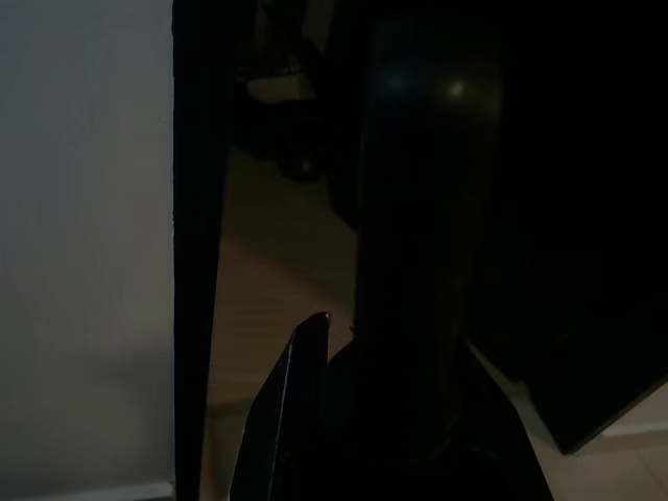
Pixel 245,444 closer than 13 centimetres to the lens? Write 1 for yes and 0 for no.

1

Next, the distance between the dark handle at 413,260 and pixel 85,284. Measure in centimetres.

roughly 35.6 centimetres

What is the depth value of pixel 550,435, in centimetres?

84.4 centimetres, roughly.

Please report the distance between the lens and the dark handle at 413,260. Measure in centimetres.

Looks like 6.0 centimetres.

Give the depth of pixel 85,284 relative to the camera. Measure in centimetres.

Around 34.3 centimetres.

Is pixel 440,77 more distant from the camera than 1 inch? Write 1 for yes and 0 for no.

1

